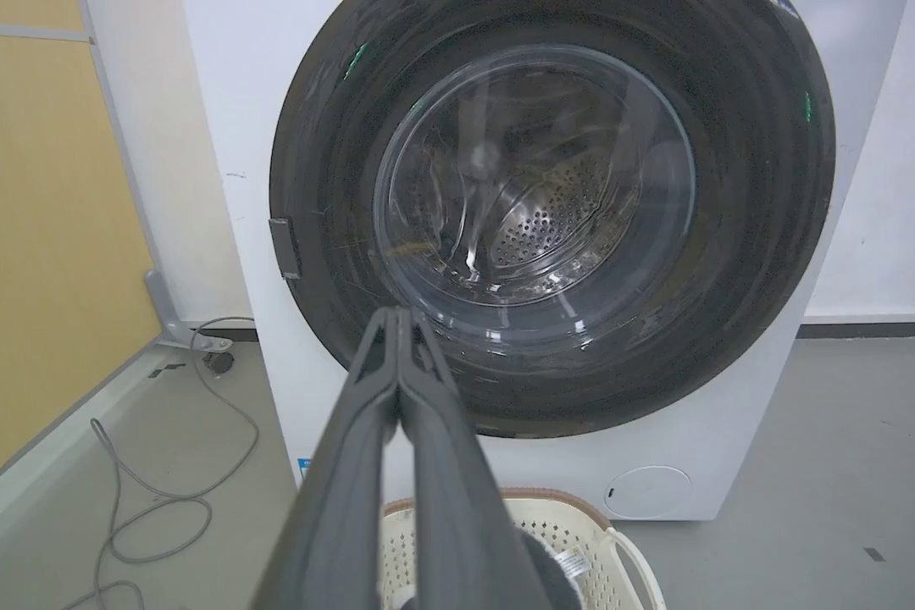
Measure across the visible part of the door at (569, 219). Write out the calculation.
Real span ≈ 48.9 cm
Endpoints: (273, 219), (824, 219)
Apparent span = 824 − 273 = 551 px
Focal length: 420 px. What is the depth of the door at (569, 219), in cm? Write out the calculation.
Depth = focal length × real span ÷ apparent span = 420 × 48.9 ÷ 551 = 37.3 cm
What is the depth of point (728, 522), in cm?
60.3
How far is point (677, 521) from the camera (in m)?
0.61
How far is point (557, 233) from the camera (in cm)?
45.7
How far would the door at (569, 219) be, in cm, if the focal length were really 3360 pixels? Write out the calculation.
Depth = focal length × real span ÷ apparent span = 3360 × 48.9 ÷ 551 = 298.2 cm
